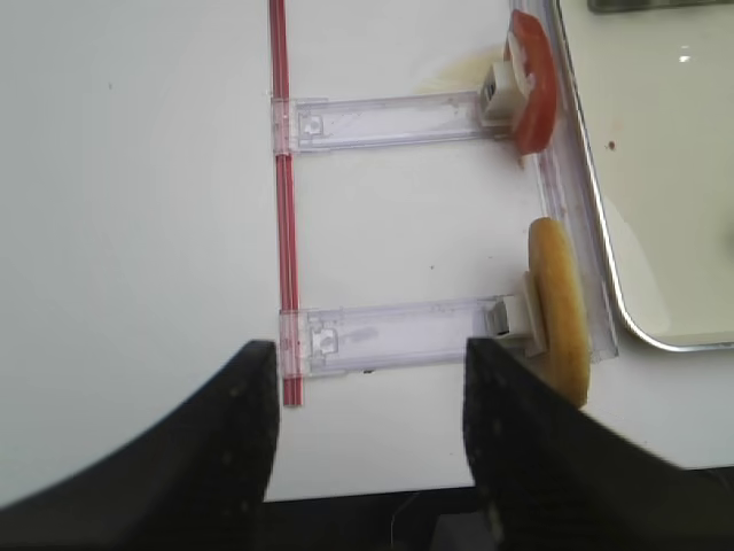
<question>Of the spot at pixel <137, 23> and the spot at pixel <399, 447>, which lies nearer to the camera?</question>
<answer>spot at pixel <399, 447></answer>
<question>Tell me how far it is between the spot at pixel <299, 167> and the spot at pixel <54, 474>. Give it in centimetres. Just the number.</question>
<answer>22.3</answer>
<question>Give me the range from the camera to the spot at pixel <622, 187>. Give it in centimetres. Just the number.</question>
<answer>35.3</answer>
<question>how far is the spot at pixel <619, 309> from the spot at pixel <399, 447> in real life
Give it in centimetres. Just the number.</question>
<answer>14.4</answer>
